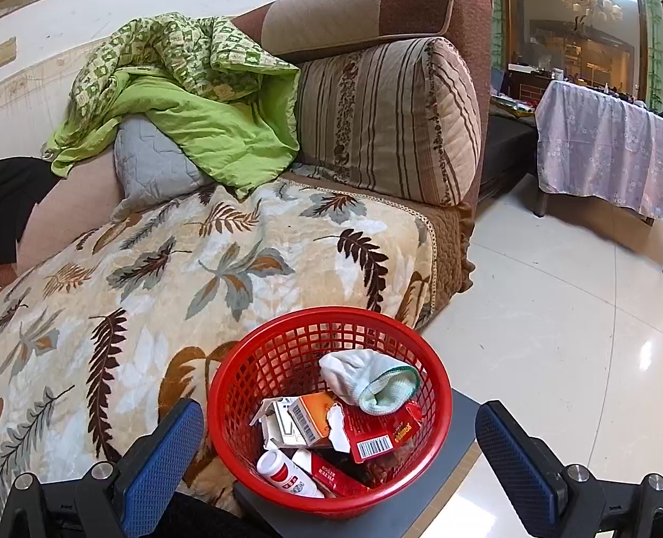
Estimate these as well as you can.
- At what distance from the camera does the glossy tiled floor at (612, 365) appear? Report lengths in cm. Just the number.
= 69.3
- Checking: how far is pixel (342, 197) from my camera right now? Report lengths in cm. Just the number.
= 62.0
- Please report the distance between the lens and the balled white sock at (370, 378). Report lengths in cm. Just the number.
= 30.1
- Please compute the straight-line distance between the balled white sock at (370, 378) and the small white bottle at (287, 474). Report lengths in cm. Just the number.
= 12.2
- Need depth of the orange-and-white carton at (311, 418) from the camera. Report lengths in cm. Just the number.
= 27.9
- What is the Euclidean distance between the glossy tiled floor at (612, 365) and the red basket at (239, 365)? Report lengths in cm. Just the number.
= 104.5
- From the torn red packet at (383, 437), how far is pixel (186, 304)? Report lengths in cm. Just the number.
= 28.0
